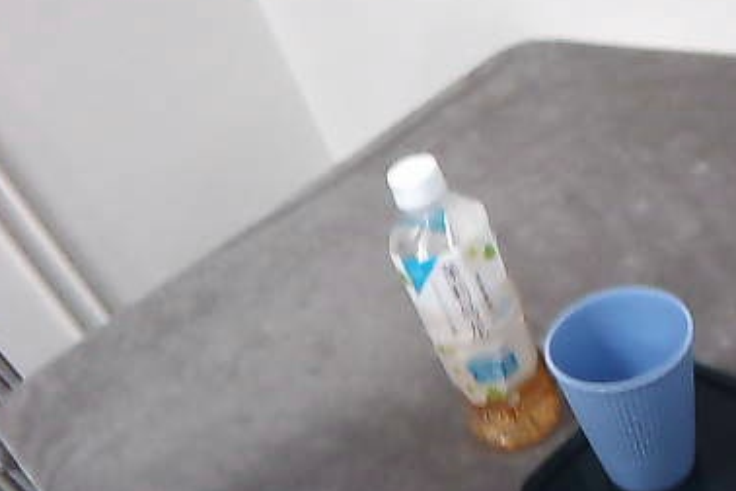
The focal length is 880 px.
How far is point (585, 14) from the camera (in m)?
1.008
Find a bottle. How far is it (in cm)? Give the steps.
Pixel: (444, 248)
Edge pixels: (421, 319), (512, 283)
Span in pixels = √((512 - 421)² + (319 - 283)²) = 98 px
Actual span ≈ 5.9 cm
Depth = focal length × actual span / span in pixels = 880 × 5.9 / 98 = 53.0 cm
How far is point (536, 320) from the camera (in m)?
0.687
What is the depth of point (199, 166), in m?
1.466
